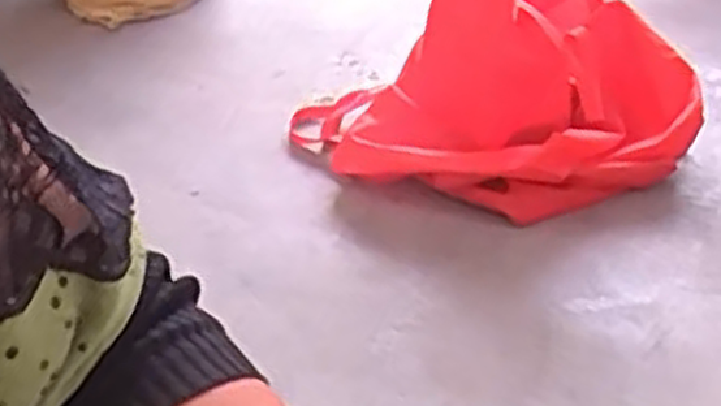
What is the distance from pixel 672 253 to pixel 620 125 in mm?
190

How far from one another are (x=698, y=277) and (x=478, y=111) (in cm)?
36.0

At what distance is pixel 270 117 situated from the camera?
1663 millimetres

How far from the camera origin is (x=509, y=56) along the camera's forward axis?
4.205 ft

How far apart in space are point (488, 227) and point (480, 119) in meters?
0.145

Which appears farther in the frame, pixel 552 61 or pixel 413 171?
pixel 413 171

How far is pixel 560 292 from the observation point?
4.028ft

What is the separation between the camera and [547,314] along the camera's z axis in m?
1.194

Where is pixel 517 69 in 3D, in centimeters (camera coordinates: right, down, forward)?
(19.8, -16.8, 127.7)

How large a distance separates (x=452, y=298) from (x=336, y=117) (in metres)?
0.451

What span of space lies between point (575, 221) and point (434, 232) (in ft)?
0.627

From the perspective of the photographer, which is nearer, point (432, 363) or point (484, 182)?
point (432, 363)

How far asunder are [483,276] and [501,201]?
12.8cm

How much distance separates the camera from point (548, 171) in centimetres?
130.3

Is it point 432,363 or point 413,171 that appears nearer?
point 432,363

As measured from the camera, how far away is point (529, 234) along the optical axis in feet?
4.356

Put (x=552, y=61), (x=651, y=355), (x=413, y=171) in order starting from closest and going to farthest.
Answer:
(x=651, y=355) → (x=552, y=61) → (x=413, y=171)

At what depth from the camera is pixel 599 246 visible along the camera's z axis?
1291 millimetres

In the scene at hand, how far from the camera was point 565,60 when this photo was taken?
121.8 centimetres

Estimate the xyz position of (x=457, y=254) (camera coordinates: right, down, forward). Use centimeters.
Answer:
(12.4, 6.5, 129.4)

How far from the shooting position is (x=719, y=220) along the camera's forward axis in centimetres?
133.4

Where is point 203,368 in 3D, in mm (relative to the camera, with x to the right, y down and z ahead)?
(-46, 49, 308)

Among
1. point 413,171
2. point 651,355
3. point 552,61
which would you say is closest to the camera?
point 651,355
